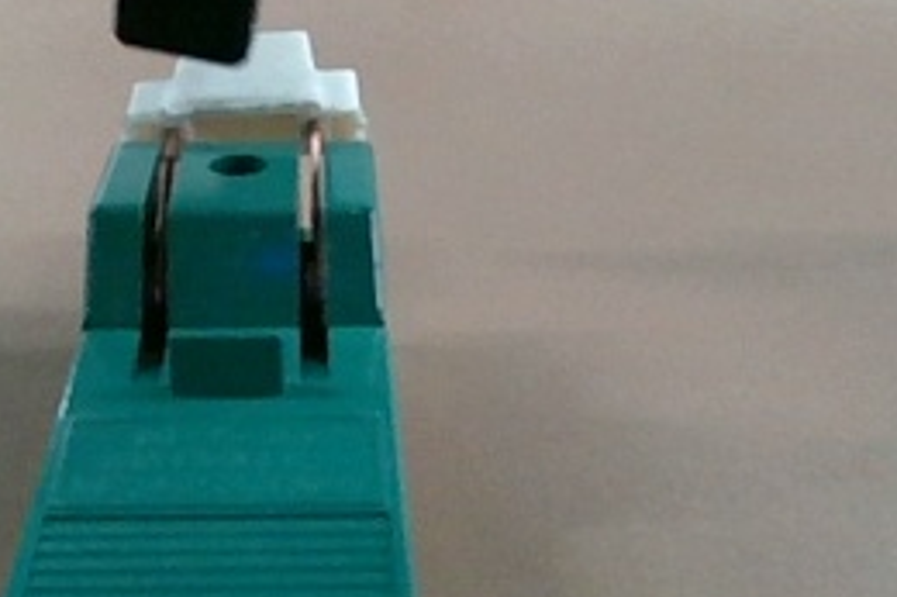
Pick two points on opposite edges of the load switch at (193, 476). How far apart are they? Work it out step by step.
True size ≈ 4.1 cm
Endpoints: (43, 476), (401, 476)
Size in pixels = 401 - 43 = 358 px
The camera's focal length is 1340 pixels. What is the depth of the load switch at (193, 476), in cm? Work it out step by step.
Distance from the camera = focal length * true size / size in pixels = 1340 * 4.1 / 358 = 15.3 cm
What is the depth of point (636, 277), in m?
0.272
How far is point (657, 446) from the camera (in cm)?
21.3
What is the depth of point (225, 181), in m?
0.193
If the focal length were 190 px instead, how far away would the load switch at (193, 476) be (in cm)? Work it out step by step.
Distance from the camera = focal length * true size / size in pixels = 190 * 4.1 / 358 = 2.2 cm
